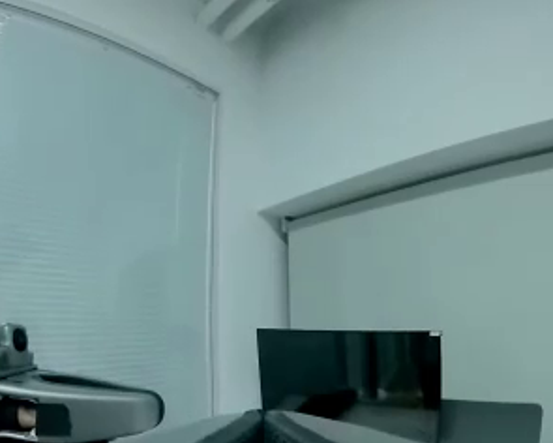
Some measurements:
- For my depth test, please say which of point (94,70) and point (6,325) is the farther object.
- Point (94,70).
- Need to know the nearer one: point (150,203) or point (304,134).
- Point (150,203).
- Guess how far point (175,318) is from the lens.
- 108.8 centimetres.
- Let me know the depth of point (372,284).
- 117.7 centimetres.
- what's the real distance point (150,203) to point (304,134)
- 81.3 centimetres.
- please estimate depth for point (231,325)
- 125.3 centimetres.
